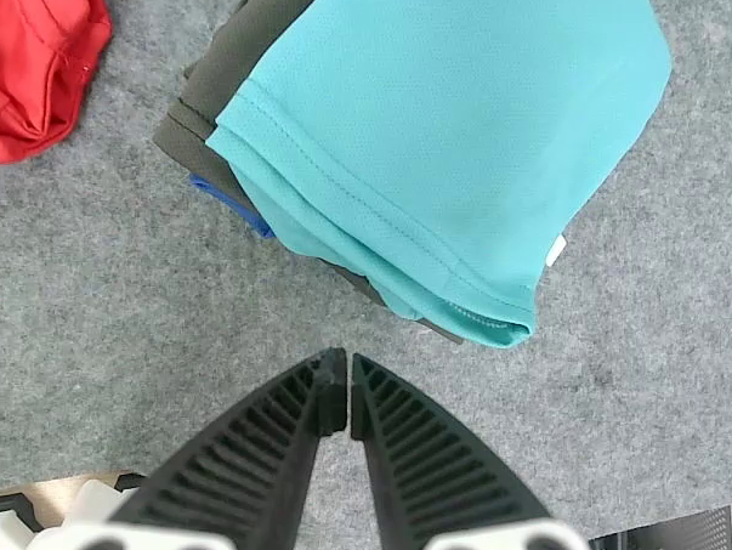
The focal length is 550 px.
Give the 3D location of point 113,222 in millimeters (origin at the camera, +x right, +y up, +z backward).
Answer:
(-114, 24, -253)

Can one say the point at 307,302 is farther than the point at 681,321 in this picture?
No

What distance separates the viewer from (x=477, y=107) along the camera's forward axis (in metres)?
0.20

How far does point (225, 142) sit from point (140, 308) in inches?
4.39

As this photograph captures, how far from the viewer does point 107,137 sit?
0.25 meters

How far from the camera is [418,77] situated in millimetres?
193

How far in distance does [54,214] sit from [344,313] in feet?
0.46

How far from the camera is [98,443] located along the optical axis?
0.26 metres

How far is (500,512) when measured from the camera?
0.281 feet

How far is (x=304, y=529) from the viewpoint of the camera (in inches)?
11.38

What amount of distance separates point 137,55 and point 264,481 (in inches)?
8.73

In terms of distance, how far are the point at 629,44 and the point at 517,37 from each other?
49 mm

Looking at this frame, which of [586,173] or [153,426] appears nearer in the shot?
[586,173]

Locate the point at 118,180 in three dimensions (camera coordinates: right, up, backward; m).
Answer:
(-0.111, 0.043, -0.252)

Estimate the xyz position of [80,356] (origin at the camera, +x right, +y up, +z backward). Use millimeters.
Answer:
(-130, -37, -256)

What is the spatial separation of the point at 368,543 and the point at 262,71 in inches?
9.63

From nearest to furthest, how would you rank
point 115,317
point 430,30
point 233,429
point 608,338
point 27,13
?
point 233,429, point 430,30, point 27,13, point 115,317, point 608,338

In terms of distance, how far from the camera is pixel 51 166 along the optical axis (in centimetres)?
24.6

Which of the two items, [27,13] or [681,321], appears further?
[681,321]

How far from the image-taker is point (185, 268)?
262 millimetres

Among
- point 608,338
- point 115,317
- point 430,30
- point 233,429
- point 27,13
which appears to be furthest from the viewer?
point 608,338

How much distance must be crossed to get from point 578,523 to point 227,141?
0.30m

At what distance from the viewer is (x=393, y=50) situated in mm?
190
